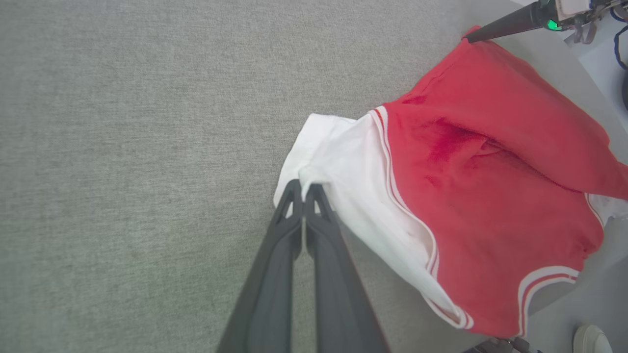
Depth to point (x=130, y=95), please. 0.156 metres
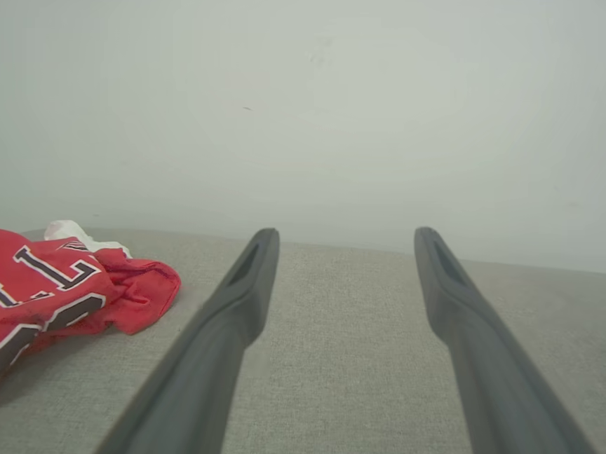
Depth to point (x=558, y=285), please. 0.440 metres
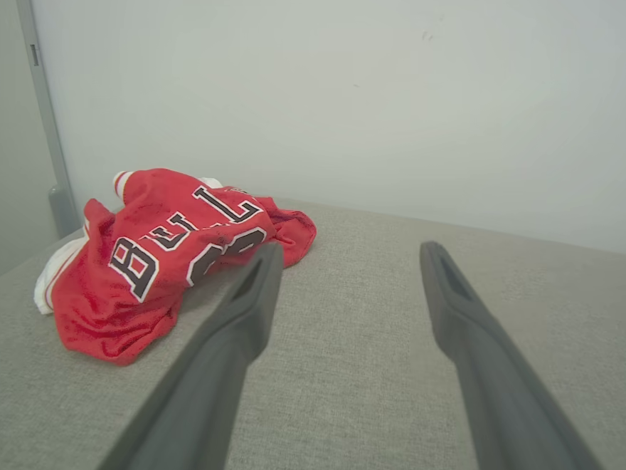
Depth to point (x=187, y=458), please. 0.058 metres
